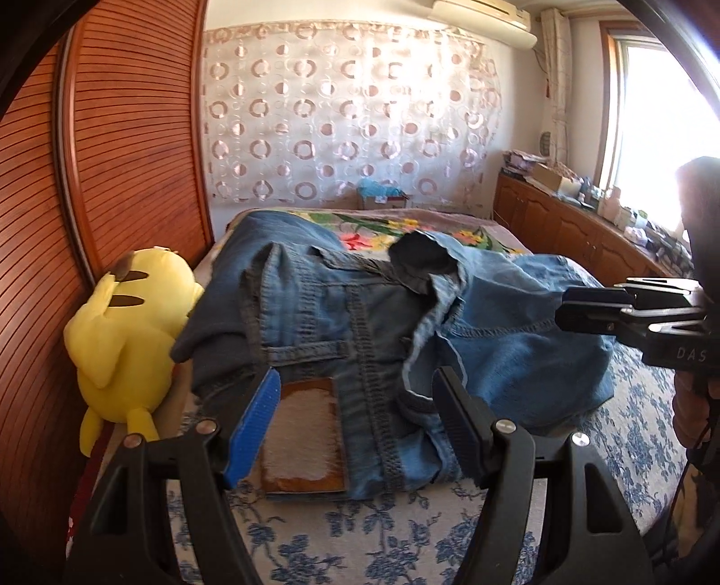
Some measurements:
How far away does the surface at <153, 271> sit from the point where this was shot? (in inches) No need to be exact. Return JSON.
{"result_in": 18}
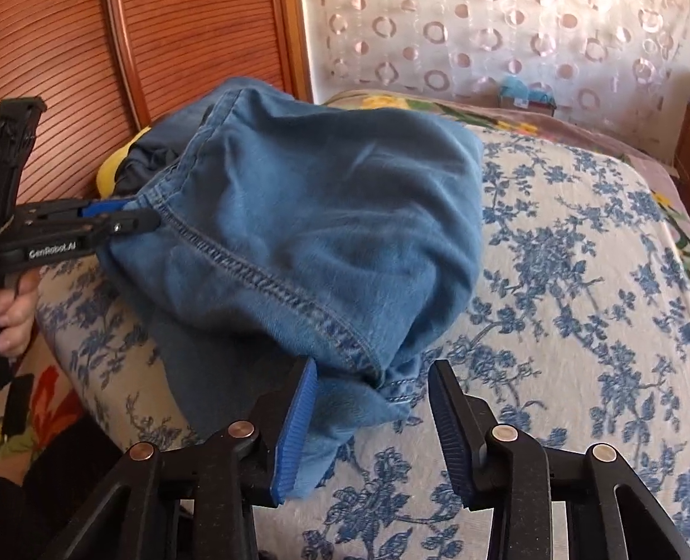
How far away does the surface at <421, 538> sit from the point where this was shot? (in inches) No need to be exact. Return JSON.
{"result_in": 4}
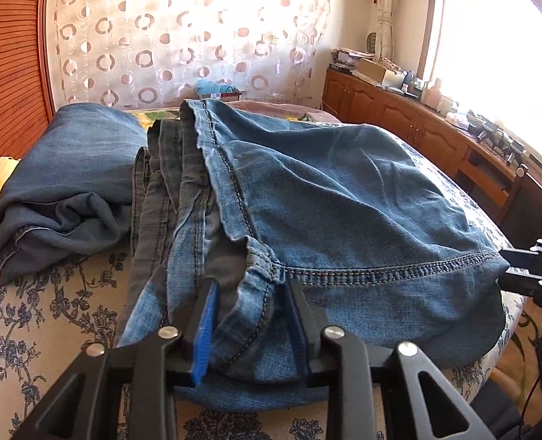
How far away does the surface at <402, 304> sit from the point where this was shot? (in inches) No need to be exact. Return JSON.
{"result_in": 5}
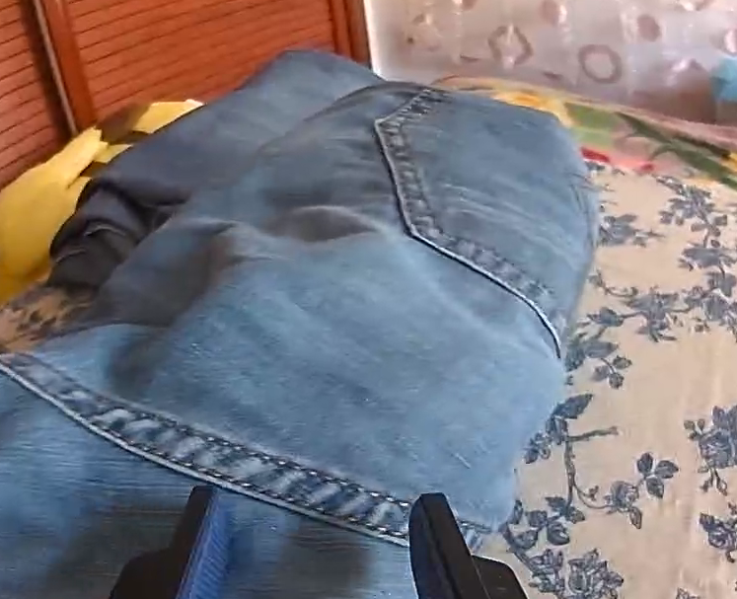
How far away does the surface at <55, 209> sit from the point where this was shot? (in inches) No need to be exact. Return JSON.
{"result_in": 25}
